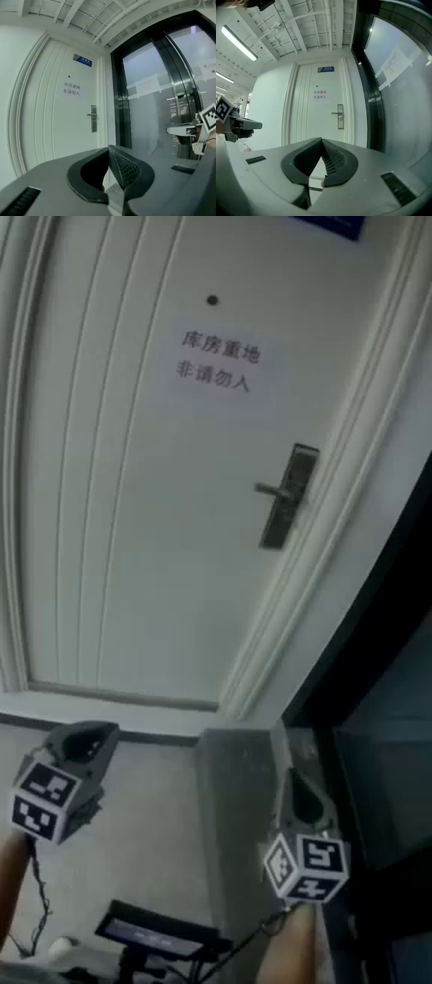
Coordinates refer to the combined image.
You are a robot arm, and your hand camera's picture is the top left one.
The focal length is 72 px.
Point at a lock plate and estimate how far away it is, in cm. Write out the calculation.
Pixel: (93, 118)
Edge pixels: (92, 105), (92, 132)
Size in the image = 132 - 105 = 27 px
Actual size: about 33.5 cm
Depth = focal length * actual size / size in the image = 72 * 33.5 / 27 = 89.3 cm
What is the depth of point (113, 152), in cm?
8.9
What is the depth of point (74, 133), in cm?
70.1
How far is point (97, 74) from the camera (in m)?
1.04
